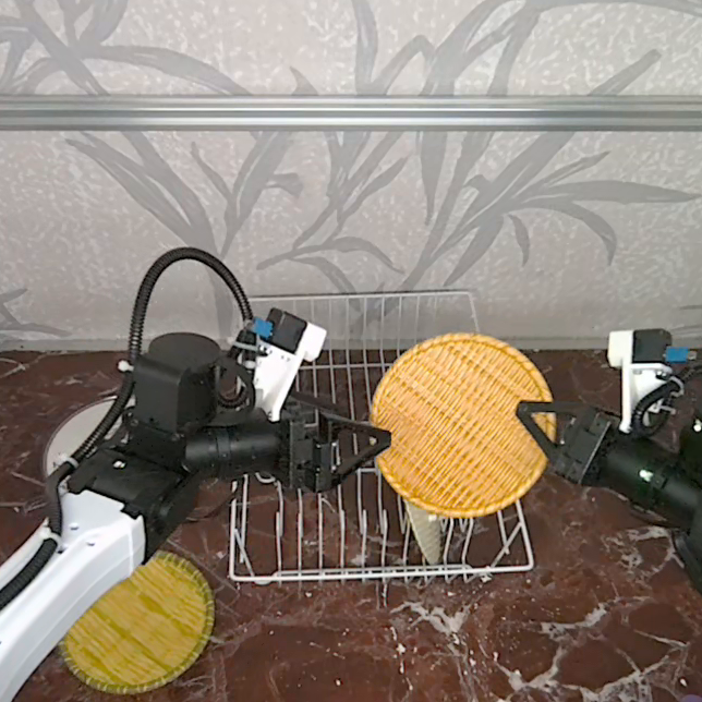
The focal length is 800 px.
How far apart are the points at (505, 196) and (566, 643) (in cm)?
58.4
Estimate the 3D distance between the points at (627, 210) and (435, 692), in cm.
69.3
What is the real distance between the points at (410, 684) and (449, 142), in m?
0.666
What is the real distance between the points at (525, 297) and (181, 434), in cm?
75.8
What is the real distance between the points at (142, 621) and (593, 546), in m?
0.566
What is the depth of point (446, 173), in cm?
105.8
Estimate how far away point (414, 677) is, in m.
0.907
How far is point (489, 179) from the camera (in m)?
1.068
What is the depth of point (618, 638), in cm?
93.9
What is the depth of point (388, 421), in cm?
80.4
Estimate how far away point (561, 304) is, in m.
1.231
